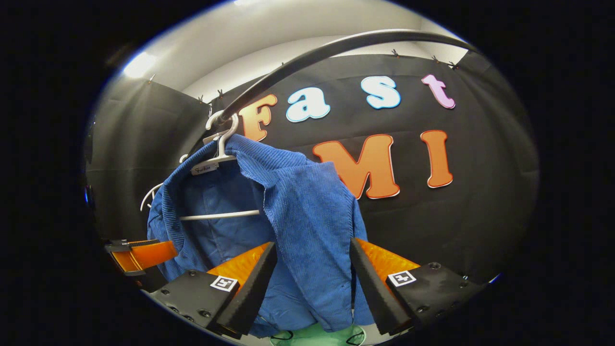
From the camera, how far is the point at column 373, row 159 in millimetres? 650
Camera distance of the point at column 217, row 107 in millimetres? 810
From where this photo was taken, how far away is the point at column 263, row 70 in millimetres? 848
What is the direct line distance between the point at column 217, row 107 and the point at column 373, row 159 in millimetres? 1018
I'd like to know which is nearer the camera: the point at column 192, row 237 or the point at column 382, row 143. point at column 192, row 237
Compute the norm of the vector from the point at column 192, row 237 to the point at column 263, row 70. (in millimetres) 1204
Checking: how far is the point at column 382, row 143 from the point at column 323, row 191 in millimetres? 550
